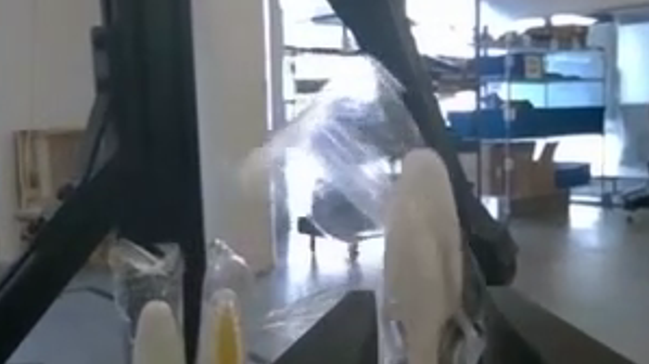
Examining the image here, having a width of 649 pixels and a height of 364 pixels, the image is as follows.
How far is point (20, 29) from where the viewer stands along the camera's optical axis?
167.91 inches

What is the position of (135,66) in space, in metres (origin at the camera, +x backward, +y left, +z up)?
(-0.338, 0.088, 0.055)

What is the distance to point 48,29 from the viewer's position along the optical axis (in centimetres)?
432.1

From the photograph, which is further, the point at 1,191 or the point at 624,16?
the point at 624,16

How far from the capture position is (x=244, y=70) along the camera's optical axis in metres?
4.49

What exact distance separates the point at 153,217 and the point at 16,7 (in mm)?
4393

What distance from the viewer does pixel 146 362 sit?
0.670 ft

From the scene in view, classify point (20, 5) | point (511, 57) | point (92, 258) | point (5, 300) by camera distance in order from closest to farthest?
point (5, 300)
point (92, 258)
point (20, 5)
point (511, 57)

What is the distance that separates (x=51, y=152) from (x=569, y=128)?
3.68 meters

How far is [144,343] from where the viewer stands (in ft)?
0.67

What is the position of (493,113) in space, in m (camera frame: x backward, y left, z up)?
(-5.294, -1.297, 0.521)

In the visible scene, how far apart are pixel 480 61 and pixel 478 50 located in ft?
0.31

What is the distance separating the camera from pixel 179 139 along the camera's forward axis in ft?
1.14

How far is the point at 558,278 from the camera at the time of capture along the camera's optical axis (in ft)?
13.13

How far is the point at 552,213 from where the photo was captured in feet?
17.91

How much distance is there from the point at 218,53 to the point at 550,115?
2.57 meters

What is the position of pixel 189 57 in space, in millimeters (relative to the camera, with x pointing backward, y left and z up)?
(-349, 65, 61)

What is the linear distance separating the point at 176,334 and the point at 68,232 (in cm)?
14.6

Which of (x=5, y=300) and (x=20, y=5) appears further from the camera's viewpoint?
(x=20, y=5)

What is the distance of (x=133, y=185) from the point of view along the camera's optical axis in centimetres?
34.2

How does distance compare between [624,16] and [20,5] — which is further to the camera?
[624,16]

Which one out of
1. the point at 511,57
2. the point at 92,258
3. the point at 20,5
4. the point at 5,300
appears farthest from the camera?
the point at 511,57

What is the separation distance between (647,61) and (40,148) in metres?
4.37
